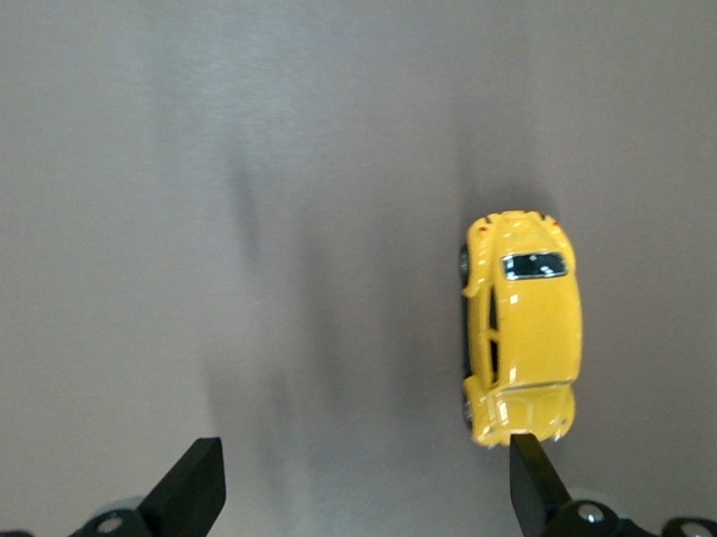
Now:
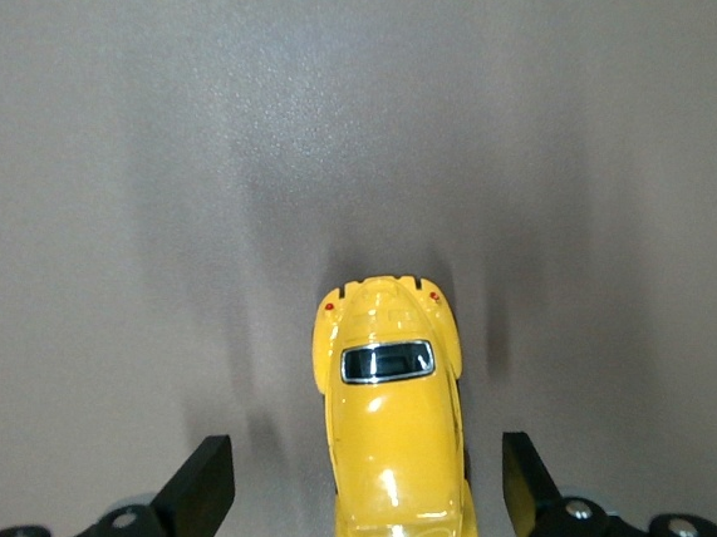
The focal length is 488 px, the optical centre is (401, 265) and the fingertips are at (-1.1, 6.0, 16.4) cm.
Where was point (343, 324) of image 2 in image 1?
[497, 240]
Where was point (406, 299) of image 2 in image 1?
[538, 225]
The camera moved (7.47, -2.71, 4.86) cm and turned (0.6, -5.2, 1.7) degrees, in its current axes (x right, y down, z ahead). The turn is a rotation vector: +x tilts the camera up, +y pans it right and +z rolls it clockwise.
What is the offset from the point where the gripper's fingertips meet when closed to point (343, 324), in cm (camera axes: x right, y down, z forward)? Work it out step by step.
Match in image 1: (497, 240)
Lens distortion: small
Corrected for the turn = (497, 240) rotated by (-0.6, 5.2, -1.7) degrees = (543, 241)
Disparity in x = 543 - 343 = 200 px
Pixels from centre = 543 - 401 = 142 px
Depth = (focal length * move right - pixels from centre * move ahead) / disparity = (488 * 7.47 - 142 * 4.86) / 200 = (3645.36 - 690.12) / 200 = 2955.24 / 200 = 14.8 cm
Right of the camera = (x - centre x) * depth / focal length = (343 - 401) * 14.8 / 488 = -1.8 cm
Down from the camera = (y - centre y) * depth / focal length = (324 - 265) * 14.8 / 488 = 1.8 cm
Offset = (right, down, depth) - fingertips = (-1.8, 1.8, 14.8) - (-1.1, 6.0, 16.4) = (-0.7, -4.2, -1.6) cm
Between the fingers? no
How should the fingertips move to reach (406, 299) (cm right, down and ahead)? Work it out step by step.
Match in image 1: (538, 225)
Lens distortion: small
Corrected for the turn = (538, 225) rotated by (-0.6, 5.2, -1.7) degrees = (586, 224)
Disparity in x = 586 - 406 = 180 px
Pixels from centre = 586 - 401 = 185 px
Depth = (focal length * move right - pixels from centre * move ahead) / disparity = (488 * 7.47 - 185 * 4.86) / 180 = (3645.36 - 899.1) / 180 = 2746.26 / 180 = 15.3 cm
Right of the camera = (x - centre x) * depth / focal length = (406 - 401) * 15.3 / 488 = 0.2 cm
Down from the camera = (y - centre y) * depth / focal length = (299 - 265) * 15.3 / 488 = 1.1 cm
Offset = (right, down, depth) - fingertips = (0.2, 1.1, 15.3) - (-1.1, 6.0, 16.4) = (1.3, -4.9, -1.1) cm
Between the fingers? no
